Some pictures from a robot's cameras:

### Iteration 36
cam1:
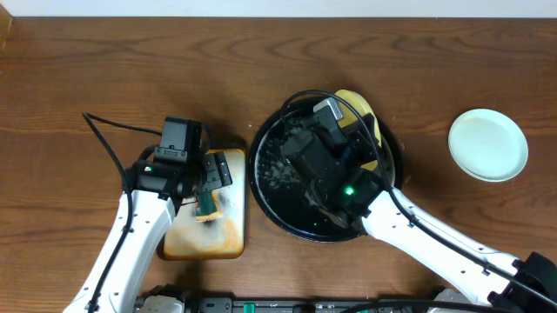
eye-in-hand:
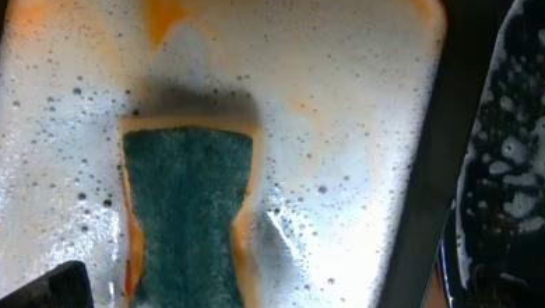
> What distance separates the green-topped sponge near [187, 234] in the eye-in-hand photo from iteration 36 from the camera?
Roughly 17.3 cm.
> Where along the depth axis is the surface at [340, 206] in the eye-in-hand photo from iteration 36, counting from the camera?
Somewhere near 19.7 cm.

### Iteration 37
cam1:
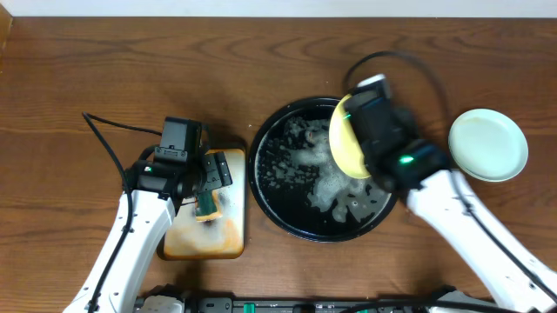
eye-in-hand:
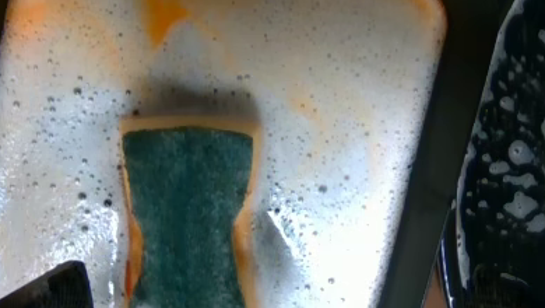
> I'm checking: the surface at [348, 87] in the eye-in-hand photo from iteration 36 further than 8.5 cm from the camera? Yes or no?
Yes
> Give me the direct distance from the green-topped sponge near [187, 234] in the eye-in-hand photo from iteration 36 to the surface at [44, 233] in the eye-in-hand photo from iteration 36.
About 6.2 cm, straight-line.
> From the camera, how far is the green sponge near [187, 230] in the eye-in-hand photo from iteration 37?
Roughly 17.3 cm from the viewpoint.
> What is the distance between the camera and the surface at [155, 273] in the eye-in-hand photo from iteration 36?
The surface at [155, 273] in the eye-in-hand photo from iteration 36 sits about 17.4 cm away.
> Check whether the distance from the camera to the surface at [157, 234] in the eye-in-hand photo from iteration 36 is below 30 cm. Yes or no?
Yes
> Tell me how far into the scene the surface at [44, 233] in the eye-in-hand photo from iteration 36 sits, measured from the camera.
Estimated at 18.6 cm.
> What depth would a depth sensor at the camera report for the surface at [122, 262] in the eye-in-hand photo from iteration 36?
I'd say 19.2 cm.
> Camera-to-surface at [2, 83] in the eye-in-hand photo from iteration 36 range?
17.3 cm or so.
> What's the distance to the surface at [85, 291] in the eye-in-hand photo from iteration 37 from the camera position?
Approximately 10.1 cm.
